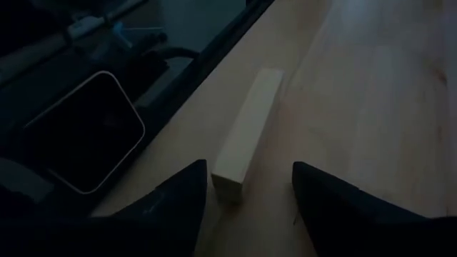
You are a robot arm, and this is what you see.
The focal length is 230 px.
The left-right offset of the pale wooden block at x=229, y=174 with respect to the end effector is 0.011 meters left.
